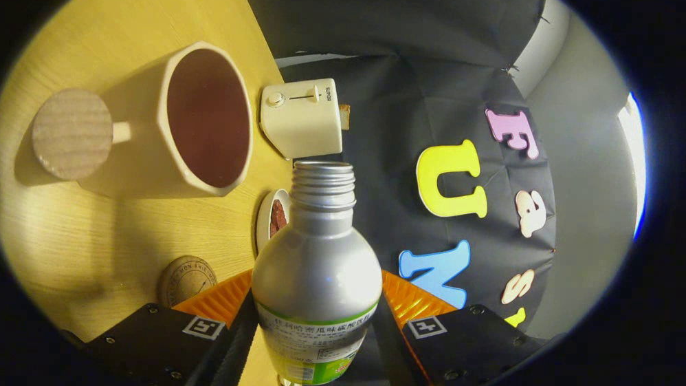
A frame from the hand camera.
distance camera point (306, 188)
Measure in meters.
0.090 meters.
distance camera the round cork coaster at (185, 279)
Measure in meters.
0.145 meters.
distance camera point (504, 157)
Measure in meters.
0.749 meters.
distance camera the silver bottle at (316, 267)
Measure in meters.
0.086 meters.
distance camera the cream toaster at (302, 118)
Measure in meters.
0.396 meters.
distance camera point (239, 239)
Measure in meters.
0.274 meters.
